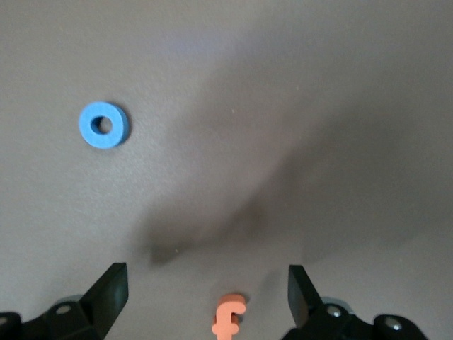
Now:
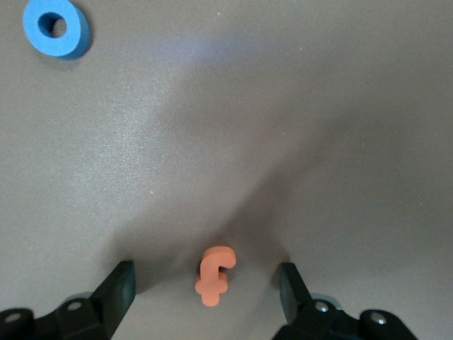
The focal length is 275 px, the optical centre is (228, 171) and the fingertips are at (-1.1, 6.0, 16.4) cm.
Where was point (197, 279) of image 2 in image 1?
[213, 323]
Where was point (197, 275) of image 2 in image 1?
[213, 319]
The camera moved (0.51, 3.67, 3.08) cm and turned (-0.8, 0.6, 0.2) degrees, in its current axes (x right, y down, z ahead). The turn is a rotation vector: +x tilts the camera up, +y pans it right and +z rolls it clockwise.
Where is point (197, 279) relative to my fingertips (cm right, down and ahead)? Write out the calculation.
In image 1: (213, 323)
Lens distortion: small
Without the rotation = (213, 323) rotated by (0.8, -0.6, -0.2) degrees = (211, 318)
Shift in y = 318 - 279 = 39 px
Pixels from centre = 318 - 171 = 147 px
Depth = (focal length * move down - pixels from centre * move ahead) / shift = (275 * 3.67 - 147 * 3.08) / 39 = (1009.25 - 452.76) / 39 = 556.49 / 39 = 14.3 cm
Right of the camera = (x - centre x) * depth / focal length = (197 - 228) * 14.3 / 275 = -1.6 cm
Down from the camera = (y - centre y) * depth / focal length = (279 - 171) * 14.3 / 275 = 5.6 cm
Offset = (right, down, depth) - fingertips = (-1.6, 5.6, 14.3) - (-1.1, 6.0, 16.4) = (-0.5, -0.4, -2.1) cm
Would the fingertips close on that exact spot? yes
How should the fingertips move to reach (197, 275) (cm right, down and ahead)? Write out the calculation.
In image 1: (213, 319)
Lens distortion: small
Without the rotation = (213, 319) rotated by (0.8, -0.6, -0.2) degrees = (211, 314)
Shift in y = 314 - 275 = 39 px
Pixels from centre = 314 - 171 = 143 px
Depth = (focal length * move down - pixels from centre * move ahead) / shift = (275 * 3.67 - 143 * 3.08) / 39 = (1009.25 - 440.44) / 39 = 568.81 / 39 = 14.6 cm
Right of the camera = (x - centre x) * depth / focal length = (197 - 228) * 14.6 / 275 = -1.6 cm
Down from the camera = (y - centre y) * depth / focal length = (275 - 171) * 14.6 / 275 = 5.5 cm
Offset = (right, down, depth) - fingertips = (-1.6, 5.5, 14.6) - (-1.1, 6.0, 16.4) = (-0.5, -0.5, -1.8) cm
Would the fingertips close on that exact spot? yes
